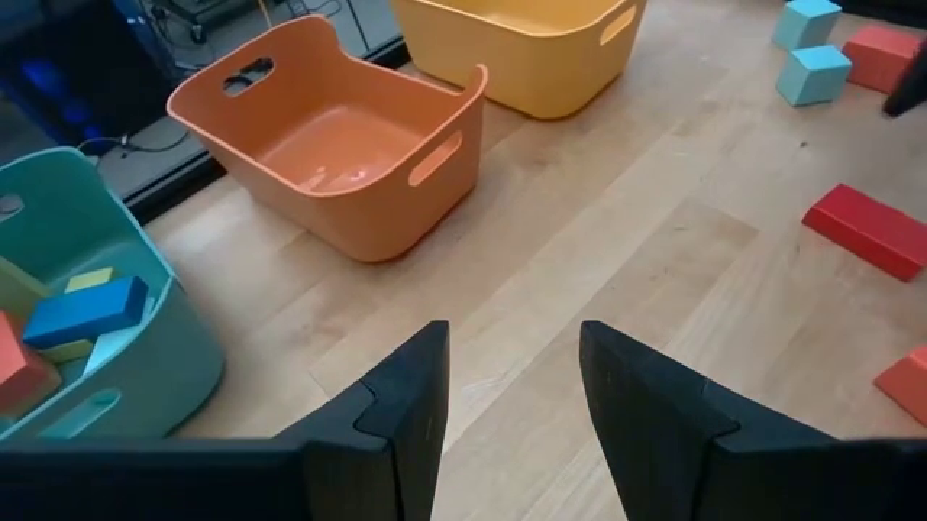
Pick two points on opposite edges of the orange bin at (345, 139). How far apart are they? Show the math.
Physical size: about 22.1 cm
Edge pixels: (176, 89), (476, 179)
Size in pixels = sqrt((476 - 176)^2 + (179 - 89)^2) = 313 px
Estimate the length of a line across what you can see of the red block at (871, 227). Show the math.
Physical size: about 3.2 cm
Edge pixels: (857, 253), (884, 206)
Size in pixels = sqrt((884 - 857)^2 + (253 - 206)^2) = 54 px
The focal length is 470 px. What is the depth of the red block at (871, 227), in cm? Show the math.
Distance = focal length * physical size / size in pixels = 470 * 3.2 / 54 = 27.9 cm
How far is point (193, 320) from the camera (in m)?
0.241
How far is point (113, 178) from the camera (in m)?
1.898
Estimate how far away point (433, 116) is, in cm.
35.2
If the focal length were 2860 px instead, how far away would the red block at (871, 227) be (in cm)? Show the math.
Distance = focal length * physical size / size in pixels = 2860 * 3.2 / 54 = 169.5 cm
